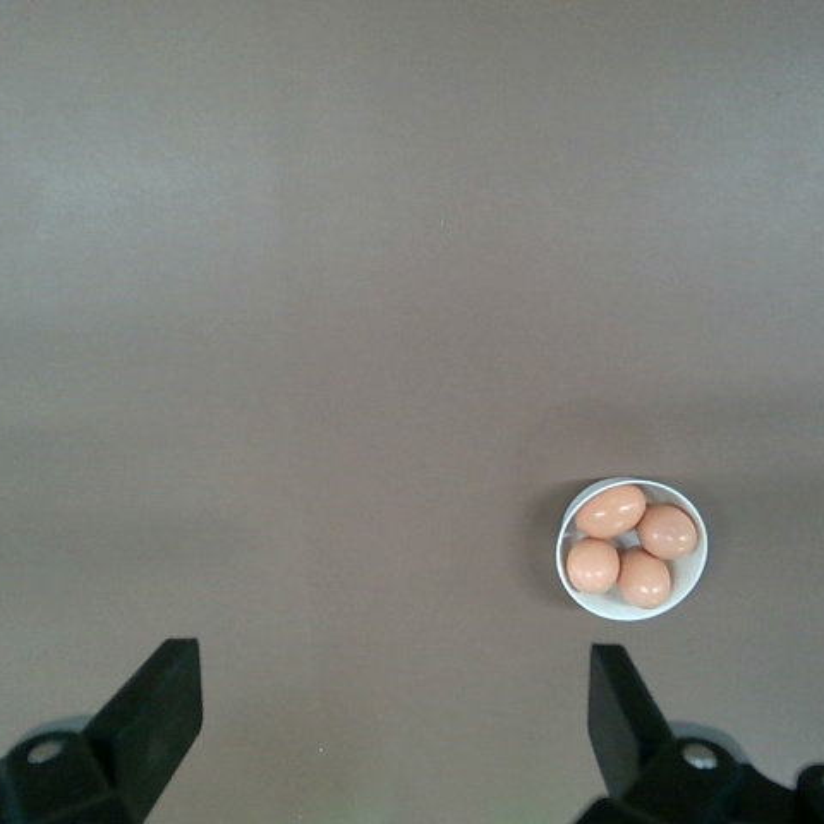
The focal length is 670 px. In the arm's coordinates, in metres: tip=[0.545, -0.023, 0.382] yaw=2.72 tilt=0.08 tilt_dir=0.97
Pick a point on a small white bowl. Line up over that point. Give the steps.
Small white bowl: pixel (685, 570)
Spot straight below the gripper: (432, 397)
Error right in the picture ≈ 0.201 m
Error up in the picture ≈ -0.136 m
Picture right, in the arm's axes = (cos(yaw), sin(yaw)) = (cos(2.72), sin(2.72)) = (-0.912, 0.409)
Picture up, in the arm's axes = (-sin(yaw), cos(yaw)) = (-0.409, -0.912)
Move = error right × picture right + error up × picture up = 0.201 × (-0.912, 0.409) + (-0.136) × (-0.409, -0.912) = (-0.128, 0.206) m
New position = tip + move = (0.545, -0.023) + (-0.128, 0.206) = (0.417, 0.183) m
Distance to move = √((-0.128)² + 0.206²) = 0.243 m
Lined up already (within 0.02 m)? 0.243 ≥ 0.02, so no
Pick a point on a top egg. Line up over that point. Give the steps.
Top egg: pixel (613, 514)
Spot straight below the gripper: (432, 397)
Error right in the picture ≈ 0.141 m
Error up in the picture ≈ -0.087 m
Picture right, in the arm's axes = (cos(yaw), sin(yaw)) = (cos(2.72), sin(2.72)) = (-0.912, 0.409)
Picture up, in the arm's axes = (-sin(yaw), cos(yaw)) = (-0.409, -0.912)
Move = error right × picture right + error up × picture up = 0.141 × (-0.912, 0.409) + (-0.087) × (-0.409, -0.912) = (-0.093, 0.137) m
New position = tip + move = (0.545, -0.023) + (-0.093, 0.137) = (0.452, 0.114) m
Distance to move = √((-0.093)² + 0.137²) = 0.166 m
Lined up already (within 0.02 m)? 0.166 ≥ 0.02, so no
